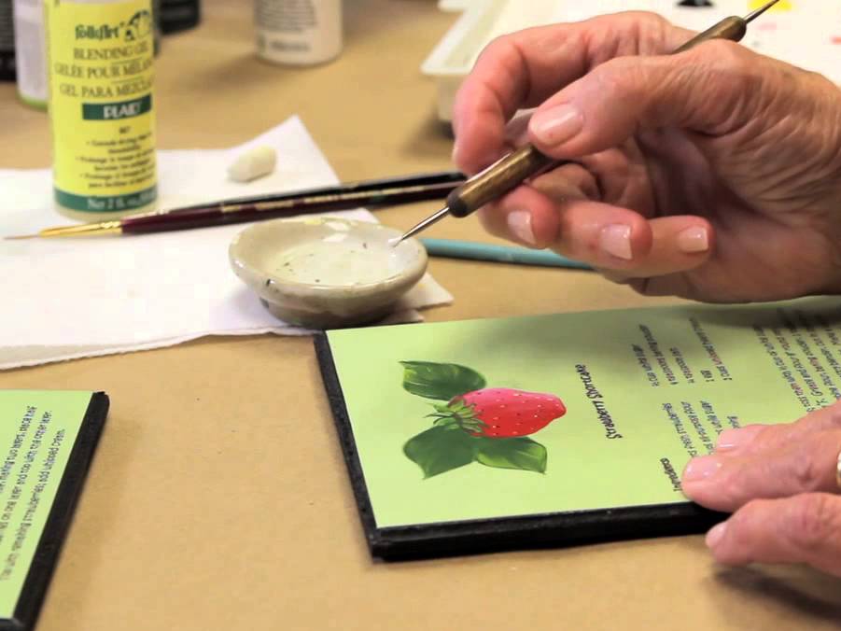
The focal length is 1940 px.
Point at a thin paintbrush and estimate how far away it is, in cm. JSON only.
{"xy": [269, 208], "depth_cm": 66.9}
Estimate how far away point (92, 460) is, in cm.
53.9
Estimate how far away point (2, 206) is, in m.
0.674
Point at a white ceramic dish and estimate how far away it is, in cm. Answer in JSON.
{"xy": [327, 269], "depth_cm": 62.1}
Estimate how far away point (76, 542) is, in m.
0.509
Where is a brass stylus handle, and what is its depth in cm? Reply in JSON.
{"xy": [544, 162], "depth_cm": 59.1}
